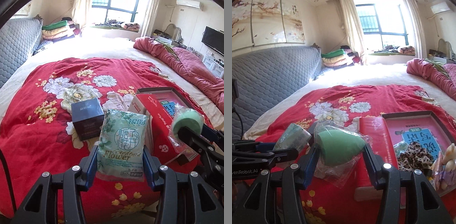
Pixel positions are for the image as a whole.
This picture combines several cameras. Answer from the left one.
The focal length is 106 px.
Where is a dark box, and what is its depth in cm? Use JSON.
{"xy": [87, 117], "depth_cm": 22.0}
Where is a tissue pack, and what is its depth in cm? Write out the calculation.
Position in the image: (123, 139)
Endpoints: (98, 143), (143, 147)
Apparent size = √((143 - 98)² + (147 - 143)²) = 45 px
Physical size ≈ 4.5 cm
Distance from the camera = focal length · physical size / apparent size = 106 · 4.5 / 45 = 10.6 cm
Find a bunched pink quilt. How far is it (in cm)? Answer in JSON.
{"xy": [199, 69], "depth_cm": 63.7}
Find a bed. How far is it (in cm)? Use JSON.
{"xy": [104, 46], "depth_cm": 87.1}
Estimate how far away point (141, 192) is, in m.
0.192
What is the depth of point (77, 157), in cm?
22.2
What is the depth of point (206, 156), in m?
0.077
